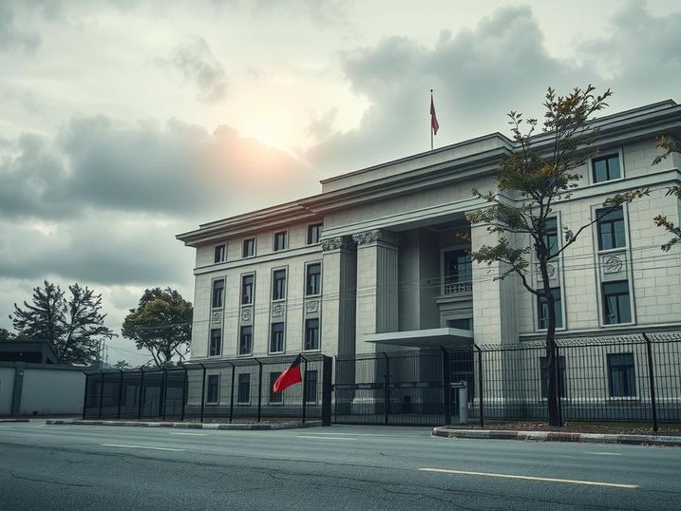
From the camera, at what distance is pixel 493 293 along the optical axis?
3129 centimetres

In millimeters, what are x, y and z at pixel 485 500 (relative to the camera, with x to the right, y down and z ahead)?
(1283, 2159, 5903)

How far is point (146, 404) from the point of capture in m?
38.7

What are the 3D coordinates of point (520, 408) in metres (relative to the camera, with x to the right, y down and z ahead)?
(7.63, 6.48, 28.17)

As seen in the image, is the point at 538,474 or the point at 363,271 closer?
the point at 538,474

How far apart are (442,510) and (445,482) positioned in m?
1.58

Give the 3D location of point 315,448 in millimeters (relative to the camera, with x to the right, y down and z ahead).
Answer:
(-431, 3434, 12089)

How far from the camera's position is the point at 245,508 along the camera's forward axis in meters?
5.82

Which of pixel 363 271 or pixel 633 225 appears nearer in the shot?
pixel 633 225

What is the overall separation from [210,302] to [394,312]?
687 inches

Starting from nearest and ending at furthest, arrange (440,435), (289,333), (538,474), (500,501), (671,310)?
(500,501) < (538,474) < (440,435) < (671,310) < (289,333)

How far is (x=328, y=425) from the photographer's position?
25042mm

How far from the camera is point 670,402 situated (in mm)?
25587

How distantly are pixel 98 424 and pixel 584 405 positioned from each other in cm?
2039

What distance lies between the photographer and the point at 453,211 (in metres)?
33.3

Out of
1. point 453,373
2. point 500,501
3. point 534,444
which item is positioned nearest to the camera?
point 500,501

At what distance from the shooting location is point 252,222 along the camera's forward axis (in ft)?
151

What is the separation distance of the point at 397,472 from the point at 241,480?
179 cm

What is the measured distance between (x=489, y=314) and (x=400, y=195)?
8470 millimetres

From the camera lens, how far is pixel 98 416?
114 ft

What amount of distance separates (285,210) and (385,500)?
125 feet

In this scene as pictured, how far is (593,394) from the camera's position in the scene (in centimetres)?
2775

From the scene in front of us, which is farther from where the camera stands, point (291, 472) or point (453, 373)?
point (453, 373)
